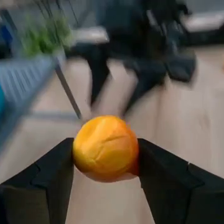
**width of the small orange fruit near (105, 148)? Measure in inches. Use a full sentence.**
The small orange fruit near (105, 148) is approximately 1.2 inches in width.

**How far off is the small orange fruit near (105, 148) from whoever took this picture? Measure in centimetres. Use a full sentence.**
Relative to the camera, the small orange fruit near (105, 148) sits at a depth of 8.8 centimetres.

